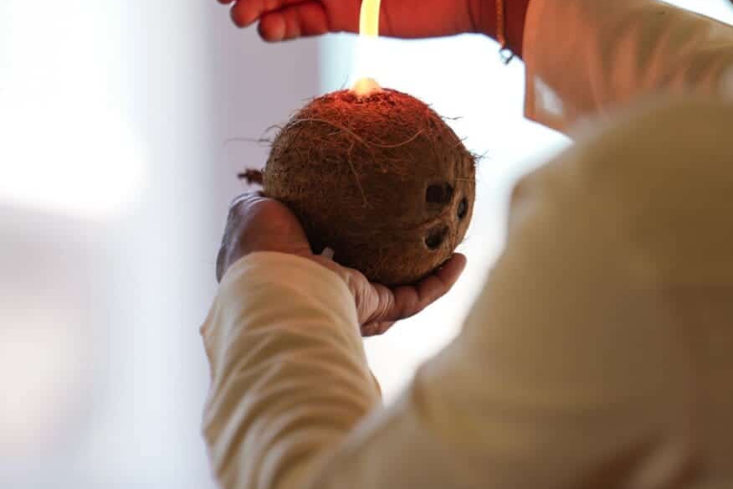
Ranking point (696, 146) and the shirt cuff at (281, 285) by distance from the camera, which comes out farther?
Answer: The shirt cuff at (281, 285).
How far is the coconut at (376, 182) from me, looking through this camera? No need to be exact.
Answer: 131cm.
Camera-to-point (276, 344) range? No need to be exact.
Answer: 104cm.
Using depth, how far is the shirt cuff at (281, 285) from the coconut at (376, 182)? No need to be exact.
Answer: 23cm.
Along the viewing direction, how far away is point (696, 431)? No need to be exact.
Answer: 88cm.
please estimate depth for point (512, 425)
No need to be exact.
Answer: 88cm.
